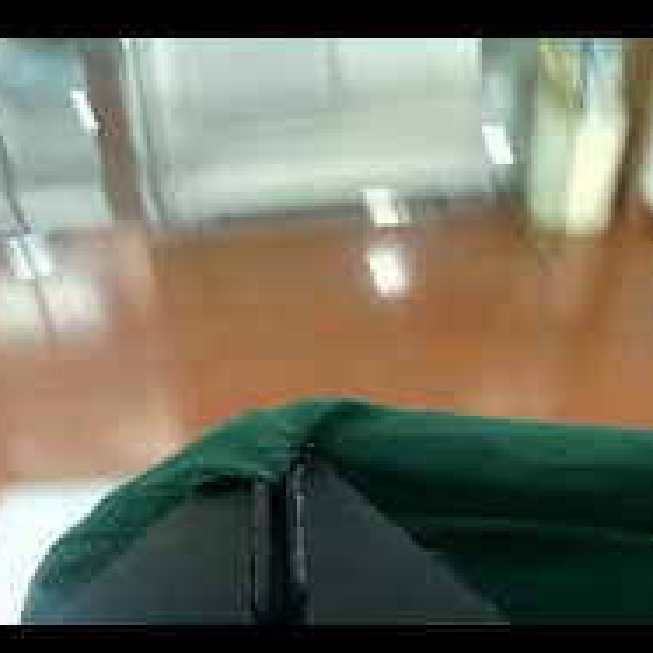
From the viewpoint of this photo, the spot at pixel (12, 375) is 108.2 cm away.
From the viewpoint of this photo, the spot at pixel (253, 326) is 115.1 cm away.
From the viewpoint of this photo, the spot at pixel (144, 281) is 126.7 cm away.
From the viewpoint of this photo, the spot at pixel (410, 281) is 122.8 cm away.
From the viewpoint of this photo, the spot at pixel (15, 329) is 117.1 cm away.
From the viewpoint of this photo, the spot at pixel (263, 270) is 127.1 cm away.
